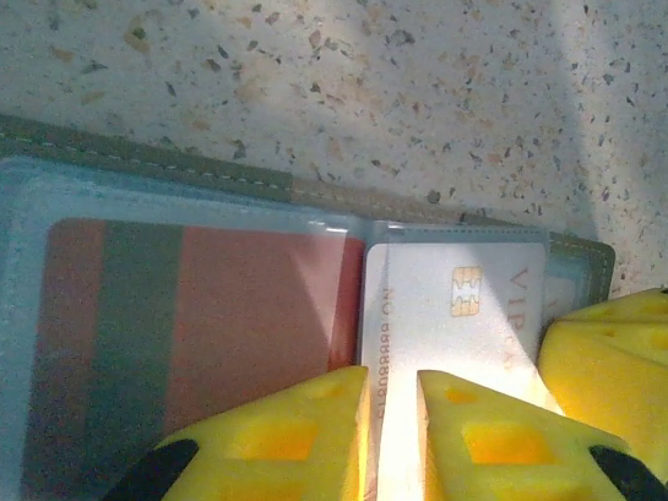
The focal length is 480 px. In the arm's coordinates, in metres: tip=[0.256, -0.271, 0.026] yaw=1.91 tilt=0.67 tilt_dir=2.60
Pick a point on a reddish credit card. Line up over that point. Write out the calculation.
Reddish credit card: at (239, 319)
Spot straight below the gripper: (383, 388)
Error right in the image ≈ -0.028 m
Error up in the image ≈ 0.017 m
Image right, in the arm's axes = (cos(yaw), sin(yaw)) = (cos(1.91), sin(1.91)) = (-0.333, 0.943)
Image up, in the arm's axes = (-sin(yaw), cos(yaw)) = (-0.943, -0.333)
Move = error right × image right + error up × image up = -0.028 × (-0.333, 0.943) + 0.017 × (-0.943, -0.333) = (-0.007, -0.032) m
Target = tip + move = (0.256, -0.271) + (-0.007, -0.032) = (0.249, -0.303) m
Distance to move = √((-0.007)² + (-0.032)²) = 0.033 m
Lined up before the move (within 0.02 m)? 0.033 ≥ 0.02, so no
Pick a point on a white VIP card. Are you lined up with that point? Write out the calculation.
White VIP card: at (447, 306)
Spot straight below the gripper: (383, 388)
Error right in the image ≈ 0.016 m
Error up in the image ≈ 0.015 m
Image right, in the arm's axes = (cos(yaw), sin(yaw)) = (cos(1.91), sin(1.91)) = (-0.333, 0.943)
Image up, in the arm's axes = (-sin(yaw), cos(yaw)) = (-0.943, -0.333)
Move = error right × image right + error up × image up = 0.016 × (-0.333, 0.943) + 0.015 × (-0.943, -0.333) = (-0.019, 0.010) m
Target = tip + move = (0.256, -0.271) + (-0.019, 0.010) = (0.237, -0.261) m
Distance to move = √((-0.019)² + 0.010²) = 0.021 m
Lined up (within 0.02 m)? 0.021 ≥ 0.02, so no
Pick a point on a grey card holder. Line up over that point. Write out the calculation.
Grey card holder: at (178, 162)
Spot straight below the gripper: (383, 388)
Error right in the image ≈ -0.036 m
Error up in the image ≈ 0.046 m
Image right, in the arm's axes = (cos(yaw), sin(yaw)) = (cos(1.91), sin(1.91)) = (-0.333, 0.943)
Image up, in the arm's axes = (-sin(yaw), cos(yaw)) = (-0.943, -0.333)
Move = error right × image right + error up × image up = -0.036 × (-0.333, 0.943) + 0.046 × (-0.943, -0.333) = (-0.031, -0.049) m
Target = tip + move = (0.256, -0.271) + (-0.031, -0.049) = (0.225, -0.320) m
Distance to move = √((-0.031)² + (-0.049)²) = 0.058 m
Lined up before the move (within 0.02 m)? 0.058 ≥ 0.02, so no
